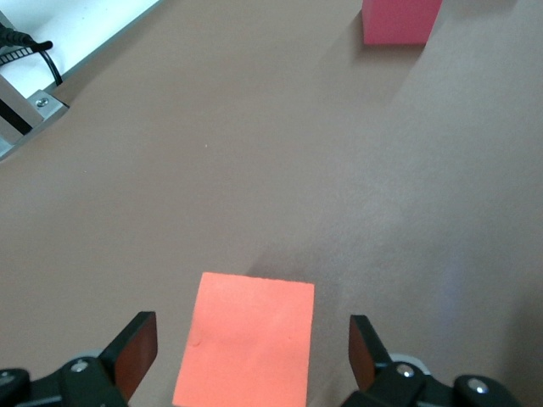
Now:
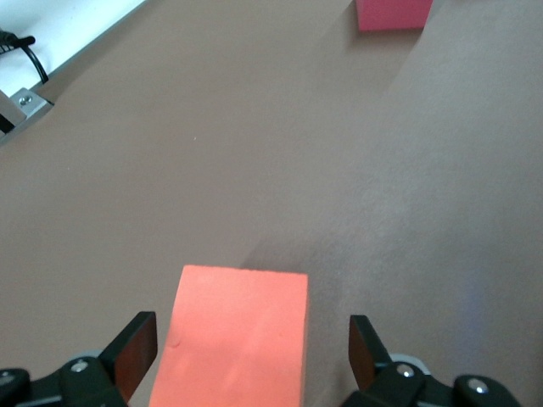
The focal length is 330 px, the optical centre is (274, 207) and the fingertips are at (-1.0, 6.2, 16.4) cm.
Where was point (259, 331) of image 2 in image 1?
[270, 333]
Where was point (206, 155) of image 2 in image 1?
[216, 163]
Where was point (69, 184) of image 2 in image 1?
[85, 186]
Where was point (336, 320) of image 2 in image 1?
[336, 322]
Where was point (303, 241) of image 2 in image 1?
[307, 248]
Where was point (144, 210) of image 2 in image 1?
[155, 215]
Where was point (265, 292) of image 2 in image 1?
[275, 299]
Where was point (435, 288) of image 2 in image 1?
[428, 295]
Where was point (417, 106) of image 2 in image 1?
[418, 121]
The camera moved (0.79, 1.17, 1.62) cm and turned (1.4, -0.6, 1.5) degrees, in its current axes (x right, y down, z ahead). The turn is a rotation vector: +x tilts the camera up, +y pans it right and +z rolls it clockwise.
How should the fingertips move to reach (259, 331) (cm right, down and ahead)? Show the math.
Same point in image 1: (270, 333)
Lens distortion: small
Corrected for the turn = (270, 333) rotated by (-1.4, 0.6, -1.5) degrees = (277, 342)
Parallax in x = 277 − 259 = 18 px
Pixels from centre = 277 − 274 = 3 px
Depth = (focal length × move right − pixels from centre × move ahead) ÷ parallax = (330 × 0.79 − 3 × 1.62) ÷ 18 = (260.7 − 4.86) ÷ 18 = 255.84 ÷ 18 = 14.2 cm
Right of the camera = (x − centre x) × depth ÷ focal length = (259 − 274) × 14.2 ÷ 330 = -0.6 cm
Down from the camera = (y − centre y) × depth ÷ focal length = (331 − 207) × 14.2 ÷ 330 = 5.3 cm
From the fingertips = (right, down, depth) − fingertips = (-0.6, 5.3, 14.2) − (-1.0, 6.2, 16.4) = (0.4, -0.9, -2.2) cm
Between the fingers? maybe
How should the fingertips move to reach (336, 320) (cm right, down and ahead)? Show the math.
Same point in image 1: (336, 322)
Lens distortion: small
Corrected for the turn = (336, 322) rotated by (-1.4, 0.6, -1.5) degrees = (343, 330)
Parallax in y = 330 − 320 = 10 px
Pixels from centre = 330 − 207 = 123 px
Depth = (focal length × move down − pixels from centre × move ahead) ÷ parallax = (330 × 1.17 − 123 × 1.62) ÷ 10 = (386.1 − 199.26) ÷ 10 = 186.84 ÷ 10 = 18.7 cm
Right of the camera = (x − centre x) × depth ÷ focal length = (336 − 274) × 18.7 ÷ 330 = 3.5 cm
Down from the camera = (y − centre y) × depth ÷ focal length = (320 − 207) × 18.7 ÷ 330 = 6.4 cm
From the fingertips = (right, down, depth) − fingertips = (3.5, 6.4, 18.7) − (-1.0, 6.2, 16.4) = (4.5, 0.2, 2.3) cm
Between the fingers? no
